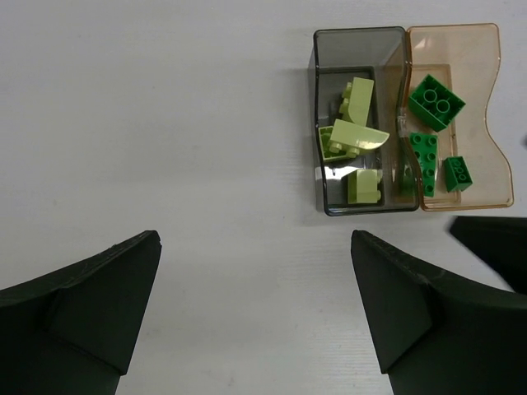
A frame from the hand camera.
Query: Tell me which way, left or right, the TCP should go for the green brick at pixel (354, 109). Format: JSON
Result: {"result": "right"}
Query: Would the green lego at pixel (434, 104) remain out ahead of the end effector after it moves 0.3 m forward? Format: JSON
Result: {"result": false}
Query: Which way is the green lego at pixel (434, 104) from the gripper, left or right? Format: JSON
Result: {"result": "right"}
